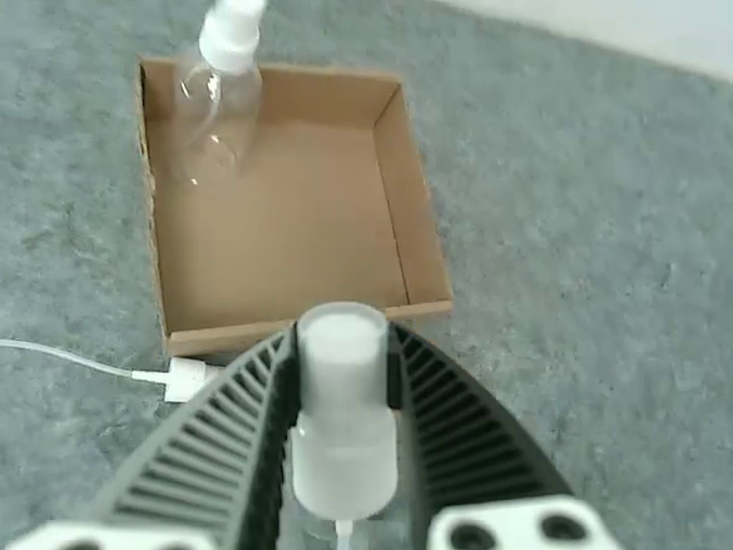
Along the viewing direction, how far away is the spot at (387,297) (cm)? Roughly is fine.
41 centimetres

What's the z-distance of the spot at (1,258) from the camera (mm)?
340 millimetres

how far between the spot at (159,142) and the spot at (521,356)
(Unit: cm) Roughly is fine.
32 centimetres

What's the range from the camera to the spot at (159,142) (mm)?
398 millimetres

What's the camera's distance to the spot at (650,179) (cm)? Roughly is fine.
57 centimetres

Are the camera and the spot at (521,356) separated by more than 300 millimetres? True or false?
True

